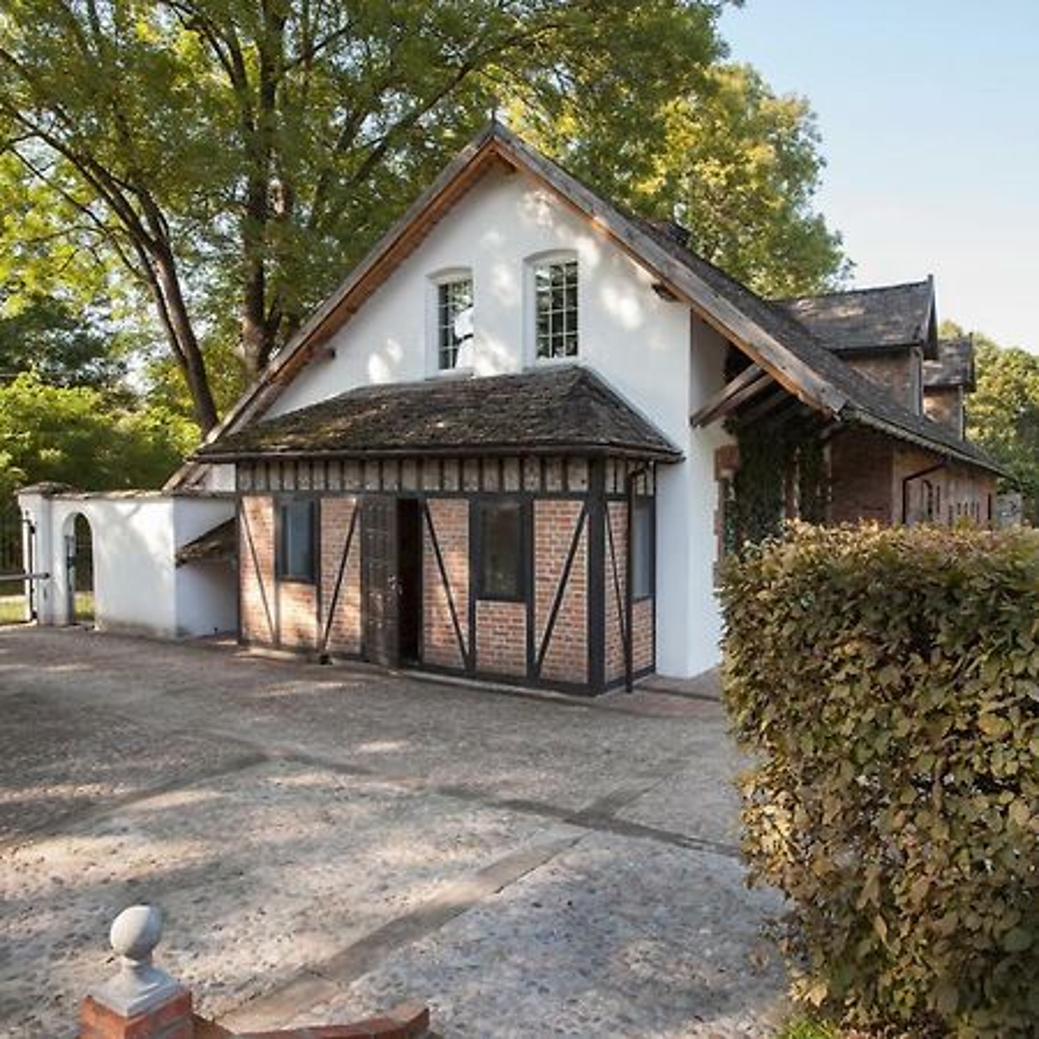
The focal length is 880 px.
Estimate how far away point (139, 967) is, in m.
2.81
